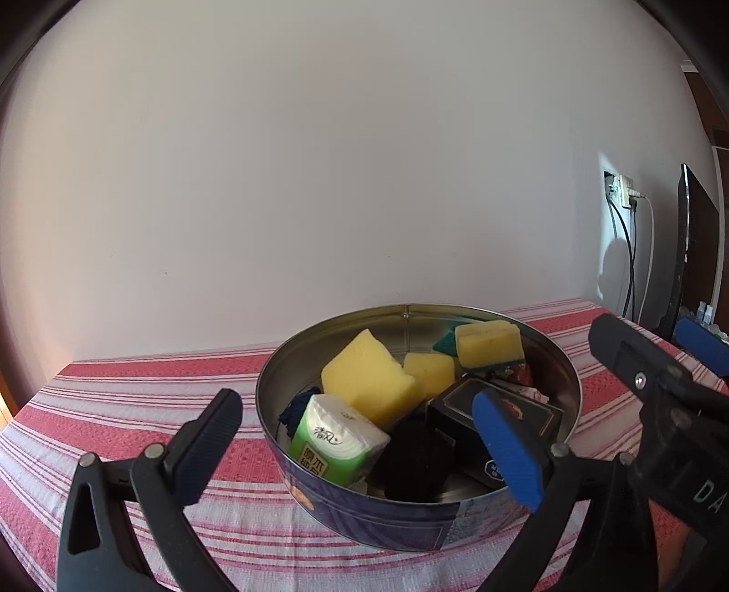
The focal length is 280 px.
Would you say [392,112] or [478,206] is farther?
[478,206]

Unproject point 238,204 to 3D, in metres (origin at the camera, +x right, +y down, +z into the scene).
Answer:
(-0.146, -0.132, 0.301)

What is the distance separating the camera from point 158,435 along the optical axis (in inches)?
7.28

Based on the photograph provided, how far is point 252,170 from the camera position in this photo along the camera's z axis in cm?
29.0

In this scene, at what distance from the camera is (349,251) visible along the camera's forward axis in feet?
1.121

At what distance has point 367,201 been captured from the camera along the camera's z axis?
1.060 ft

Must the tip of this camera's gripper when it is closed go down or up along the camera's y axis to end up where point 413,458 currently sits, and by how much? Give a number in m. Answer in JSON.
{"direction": "down", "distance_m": 0.039}

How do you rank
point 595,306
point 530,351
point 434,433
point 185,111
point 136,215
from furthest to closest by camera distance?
point 595,306 → point 136,215 → point 185,111 → point 530,351 → point 434,433

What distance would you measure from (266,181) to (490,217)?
1.000ft

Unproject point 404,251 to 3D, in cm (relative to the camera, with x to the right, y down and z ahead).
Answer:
(6.1, -7.9, 35.1)

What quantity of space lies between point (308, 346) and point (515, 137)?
0.412 meters

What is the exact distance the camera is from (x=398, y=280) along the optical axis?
363mm

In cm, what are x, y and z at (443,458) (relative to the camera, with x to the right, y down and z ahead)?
(4.5, 7.6, 12.8)

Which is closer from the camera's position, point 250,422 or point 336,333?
point 250,422

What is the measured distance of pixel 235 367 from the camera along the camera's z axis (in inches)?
11.95

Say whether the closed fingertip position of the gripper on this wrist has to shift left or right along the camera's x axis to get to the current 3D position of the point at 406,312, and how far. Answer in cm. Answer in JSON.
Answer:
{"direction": "right", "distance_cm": 5.0}

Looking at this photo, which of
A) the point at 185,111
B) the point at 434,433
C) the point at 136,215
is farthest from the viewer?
the point at 136,215

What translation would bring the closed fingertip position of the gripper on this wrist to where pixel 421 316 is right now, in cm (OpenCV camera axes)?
(6.6, -3.1, 15.2)

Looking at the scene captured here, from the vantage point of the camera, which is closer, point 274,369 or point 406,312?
point 274,369

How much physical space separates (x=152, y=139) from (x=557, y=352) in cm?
50.9

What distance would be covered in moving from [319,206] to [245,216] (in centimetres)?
9.1

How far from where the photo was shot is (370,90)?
26.9cm

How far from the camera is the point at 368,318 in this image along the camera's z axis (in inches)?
10.82

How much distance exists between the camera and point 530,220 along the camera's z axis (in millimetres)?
359

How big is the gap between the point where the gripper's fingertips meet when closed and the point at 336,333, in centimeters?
13.1

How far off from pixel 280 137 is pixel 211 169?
9.5 cm

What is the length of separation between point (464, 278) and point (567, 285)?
24.1cm
